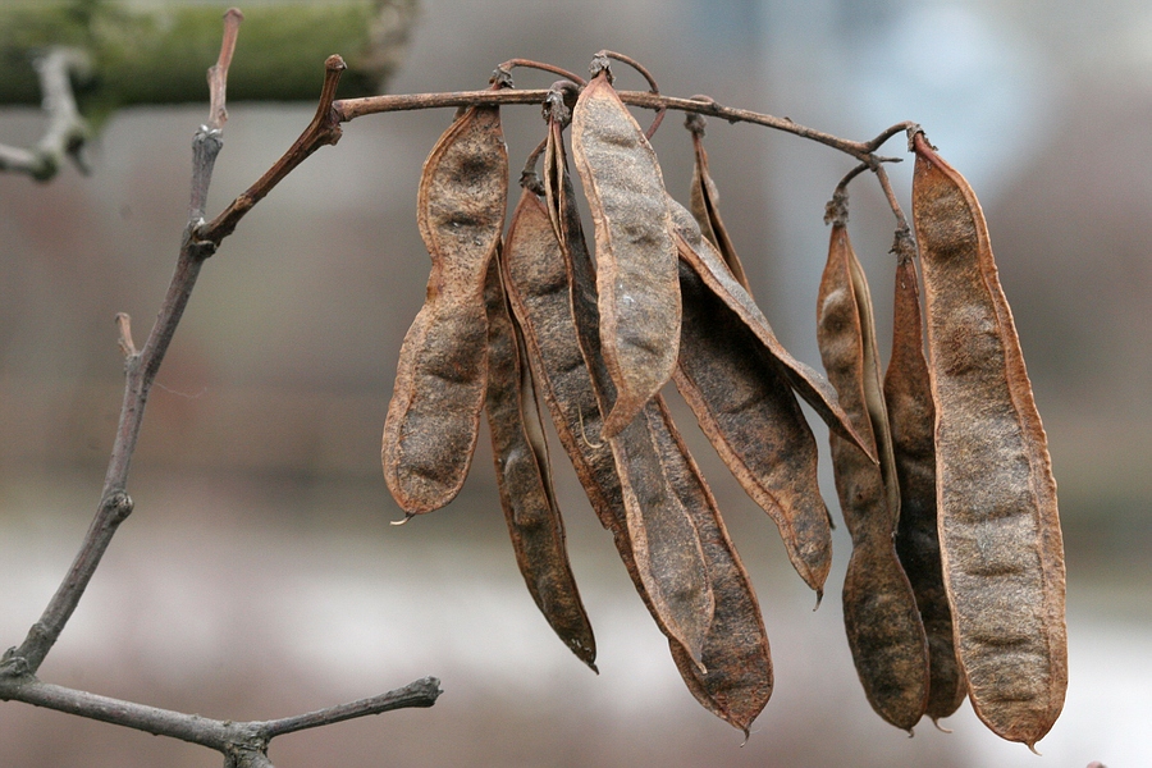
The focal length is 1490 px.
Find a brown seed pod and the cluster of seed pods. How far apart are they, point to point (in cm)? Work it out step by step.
Brown seed pod: at (990, 471), depth ≈ 20.0 cm
Cluster of seed pods: at (741, 392), depth ≈ 20.0 cm
Difference in the image plane ≈ 3.5 cm
Depth difference = 20.0 - 20.0 = 0.0 cm
Total distance = √(difference in the image plane² + depth difference²) = √(3.5² + 0.0²) = 3.5 cm
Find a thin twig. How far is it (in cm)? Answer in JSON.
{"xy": [634, 99], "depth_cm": 21.1}
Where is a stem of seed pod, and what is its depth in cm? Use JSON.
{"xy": [540, 67], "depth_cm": 22.0}
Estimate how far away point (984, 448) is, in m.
0.200
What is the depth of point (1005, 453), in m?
0.199
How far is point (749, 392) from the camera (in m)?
0.200
